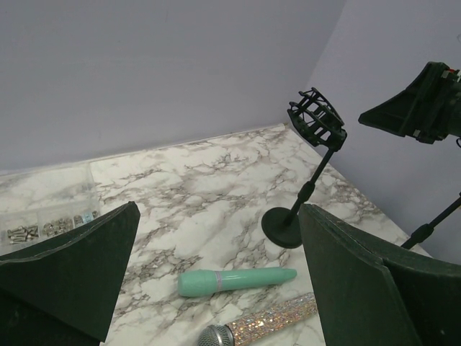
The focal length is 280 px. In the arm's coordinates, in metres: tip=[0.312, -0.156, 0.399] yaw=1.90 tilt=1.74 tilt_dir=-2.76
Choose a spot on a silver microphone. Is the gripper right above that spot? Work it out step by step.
Silver microphone: at (252, 327)
Spot straight below the gripper: below the picture
Offset right in the picture ≈ 0.132 m
Offset up in the picture ≈ 0.085 m
Picture right, in the arm's axes = (cos(yaw), sin(yaw)) = (cos(1.90), sin(1.90)) = (-0.323, 0.946)
Picture up, in the arm's axes = (-sin(yaw), cos(yaw)) = (-0.946, -0.323)
Move = offset right * picture right + offset up * picture up = 0.132 * (-0.323, 0.946) + 0.085 * (-0.946, -0.323) = (-0.123, 0.097) m
Goal = tip + move = (0.312, -0.156) + (-0.123, 0.097) = (0.189, -0.059) m
Distance to move = sqrt((-0.123)^2 + 0.097^2) = 0.157 m
Lined up (within 0.02 m)? 0.157 >= 0.02, so no
